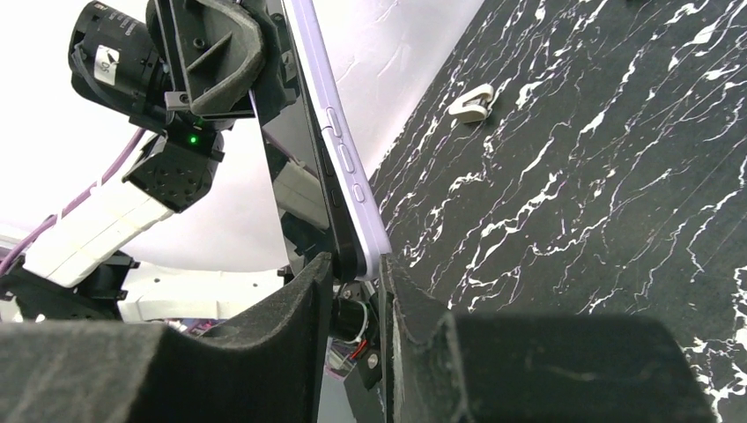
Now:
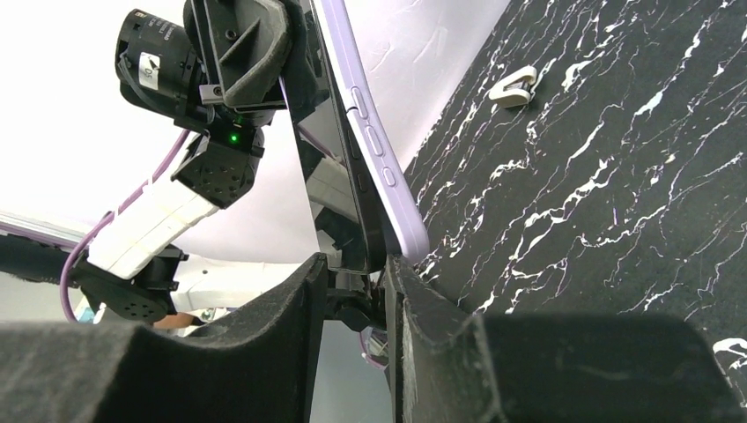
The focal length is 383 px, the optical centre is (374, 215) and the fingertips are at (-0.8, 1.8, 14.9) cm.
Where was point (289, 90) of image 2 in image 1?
[258, 100]
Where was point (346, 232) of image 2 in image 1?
[307, 237]
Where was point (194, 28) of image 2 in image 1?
[158, 30]
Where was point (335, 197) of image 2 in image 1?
[298, 202]
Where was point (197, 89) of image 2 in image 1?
[160, 92]
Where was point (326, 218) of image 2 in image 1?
[287, 223]
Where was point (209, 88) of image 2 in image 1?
[175, 95]
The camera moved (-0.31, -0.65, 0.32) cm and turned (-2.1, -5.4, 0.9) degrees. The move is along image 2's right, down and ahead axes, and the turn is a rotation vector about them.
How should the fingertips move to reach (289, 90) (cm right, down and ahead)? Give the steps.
Same point in image 1: (258, 100)
Lens distortion: small
Without the rotation = (258, 100) rotated by (2.1, 5.4, -0.9) degrees = (293, 89)
Shift in x = 293 - 289 = 4 px, too small to triangulate
Depth by eye ≈ 19.1 cm
Right of the camera = (x - centre x) · depth / focal length = (289 - 374) · 19.1 / 383 = -4.2 cm
Down from the camera = (y - centre y) · depth / focal length = (90 - 215) · 19.1 / 383 = -6.2 cm
From the fingertips = (right, down, depth) - fingertips = (-4.2, -6.2, 19.1) - (-0.8, 1.8, 14.9) = (-3.4, -8.0, 4.2) cm
Between the fingers? no
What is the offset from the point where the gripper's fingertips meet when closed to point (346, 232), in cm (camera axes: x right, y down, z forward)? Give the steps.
Same point in image 1: (307, 237)
Lens distortion: small
Without the rotation = (307, 237) rotated by (2.1, 5.4, -0.9) degrees = (344, 224)
Shift in y = 224 - 232 = -8 px, too small to triangulate
Depth by eye ≈ 15.7 cm
Right of the camera = (x - centre x) · depth / focal length = (346 - 374) · 15.7 / 383 = -1.1 cm
Down from the camera = (y - centre y) · depth / focal length = (232 - 215) · 15.7 / 383 = 0.7 cm
From the fingertips = (right, down, depth) - fingertips = (-1.1, 0.7, 15.7) - (-0.8, 1.8, 14.9) = (-0.3, -1.1, 0.8) cm
Between the fingers? maybe
